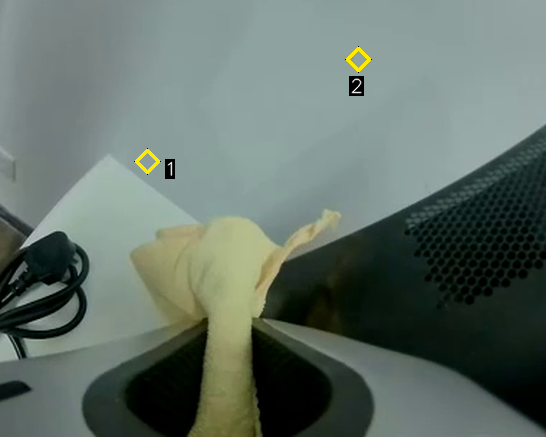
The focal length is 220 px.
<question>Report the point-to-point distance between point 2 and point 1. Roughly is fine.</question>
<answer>34cm</answer>
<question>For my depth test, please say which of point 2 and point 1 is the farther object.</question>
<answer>point 1</answer>
